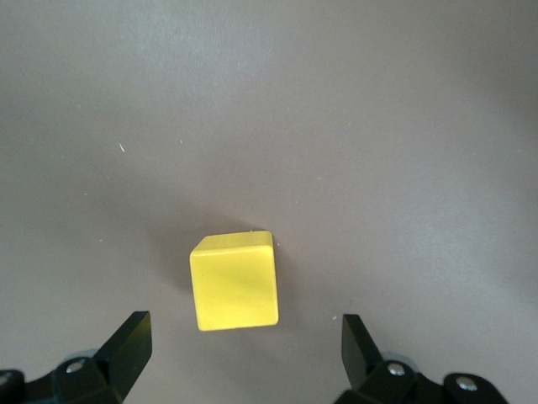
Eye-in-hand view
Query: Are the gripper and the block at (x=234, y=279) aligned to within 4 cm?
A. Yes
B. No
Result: A
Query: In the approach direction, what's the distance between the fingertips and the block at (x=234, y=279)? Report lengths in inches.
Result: 0.7 in
